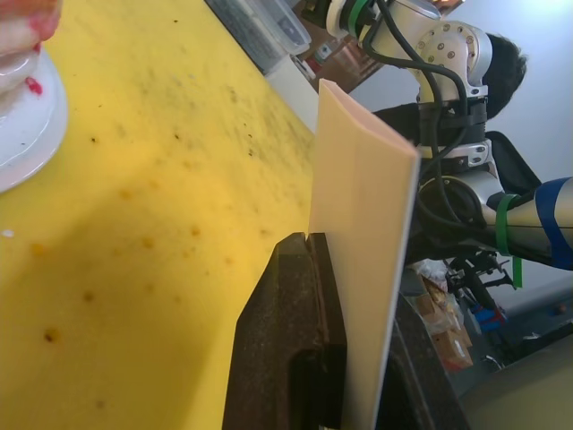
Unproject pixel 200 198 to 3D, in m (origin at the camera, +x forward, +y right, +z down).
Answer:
(0.176, -0.043, -0.008)

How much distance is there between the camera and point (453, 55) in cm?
31.0

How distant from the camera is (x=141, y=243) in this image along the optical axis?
13.2cm

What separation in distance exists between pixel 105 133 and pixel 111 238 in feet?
0.17

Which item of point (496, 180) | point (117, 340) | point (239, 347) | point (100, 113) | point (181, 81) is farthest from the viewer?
point (496, 180)

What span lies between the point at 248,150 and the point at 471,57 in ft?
0.73

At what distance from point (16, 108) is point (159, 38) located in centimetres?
14.6

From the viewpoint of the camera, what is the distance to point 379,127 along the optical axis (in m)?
0.06

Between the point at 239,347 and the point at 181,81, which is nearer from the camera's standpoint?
the point at 239,347

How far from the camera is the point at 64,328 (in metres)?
0.10

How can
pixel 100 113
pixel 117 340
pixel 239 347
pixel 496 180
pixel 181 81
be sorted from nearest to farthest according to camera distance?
pixel 239 347
pixel 117 340
pixel 100 113
pixel 181 81
pixel 496 180

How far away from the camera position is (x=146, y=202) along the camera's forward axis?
0.479ft

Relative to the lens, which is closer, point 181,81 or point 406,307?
point 406,307

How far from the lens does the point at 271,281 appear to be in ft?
0.22

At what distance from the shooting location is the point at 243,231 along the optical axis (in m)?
0.19

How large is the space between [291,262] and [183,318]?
75mm

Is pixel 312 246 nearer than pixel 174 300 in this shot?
Yes

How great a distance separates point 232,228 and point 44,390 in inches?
4.34

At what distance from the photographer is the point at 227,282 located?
16.0 centimetres

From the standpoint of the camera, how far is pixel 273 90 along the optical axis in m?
0.35

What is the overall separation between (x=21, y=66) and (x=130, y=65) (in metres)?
0.10

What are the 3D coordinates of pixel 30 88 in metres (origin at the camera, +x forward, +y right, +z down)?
(0.118, -0.087, -0.043)

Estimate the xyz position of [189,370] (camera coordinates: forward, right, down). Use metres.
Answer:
(0.118, -0.033, 0.052)
